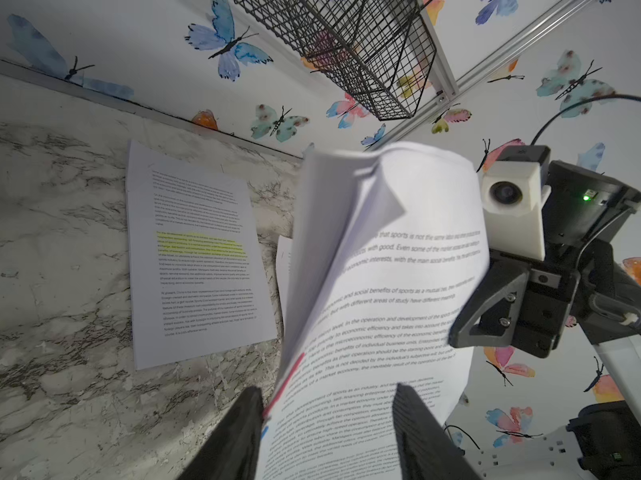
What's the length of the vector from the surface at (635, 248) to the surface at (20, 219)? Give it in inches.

I get 40.2 inches.

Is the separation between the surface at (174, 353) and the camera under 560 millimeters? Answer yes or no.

yes

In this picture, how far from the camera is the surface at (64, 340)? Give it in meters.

About 0.269 meters from the camera.

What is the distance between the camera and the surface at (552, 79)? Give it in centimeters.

The depth is 64.6 centimeters.

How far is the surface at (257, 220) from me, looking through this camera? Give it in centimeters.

Approximately 53.9 centimeters.

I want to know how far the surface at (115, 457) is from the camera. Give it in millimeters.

It's about 262 millimeters away.

